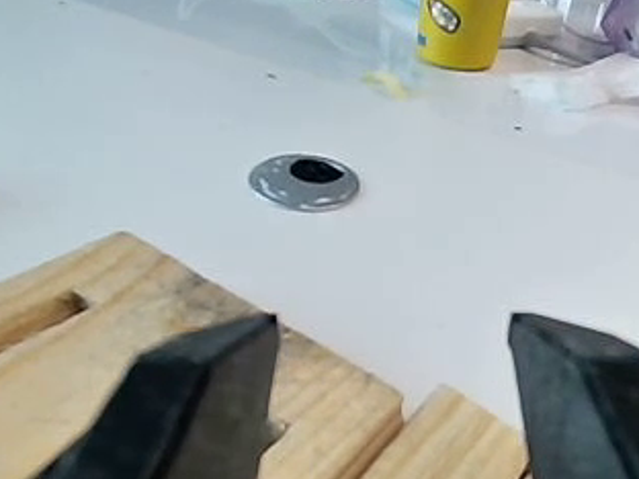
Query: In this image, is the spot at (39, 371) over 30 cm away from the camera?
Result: No.
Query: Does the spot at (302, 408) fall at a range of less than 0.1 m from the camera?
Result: No.
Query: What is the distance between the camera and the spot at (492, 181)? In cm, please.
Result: Looks like 35.7 cm.
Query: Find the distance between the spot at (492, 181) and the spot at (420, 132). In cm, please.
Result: Straight line: 7.1 cm.
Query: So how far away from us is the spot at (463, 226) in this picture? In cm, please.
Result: I'd estimate 31.2 cm.
